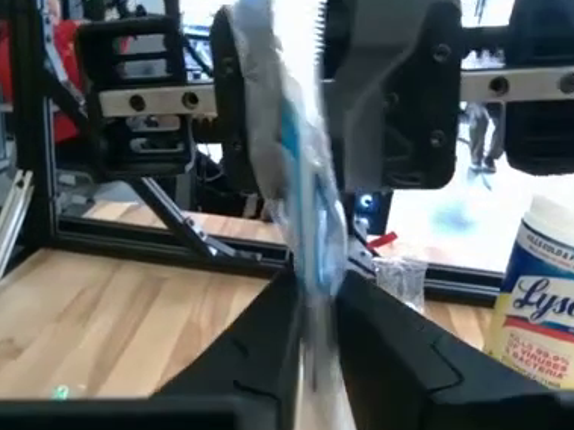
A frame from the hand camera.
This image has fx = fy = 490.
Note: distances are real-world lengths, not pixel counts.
[INFO] point (402,121) ↔ point (34,85) distance: 54 cm
[INFO] less depth (point (532,297) vs point (49,34)): Point (532,297)
[INFO] point (34,85) distance to camera: 57 cm
[INFO] camera-nearest of point (217,311) and point (402,121): Point (402,121)
[INFO] point (112,320) depth: 52 cm
[INFO] depth at point (379,412): 8 cm
[INFO] d(point (217,311), point (112,320)): 11 cm
[INFO] distance point (379,412) to point (532,297): 37 cm
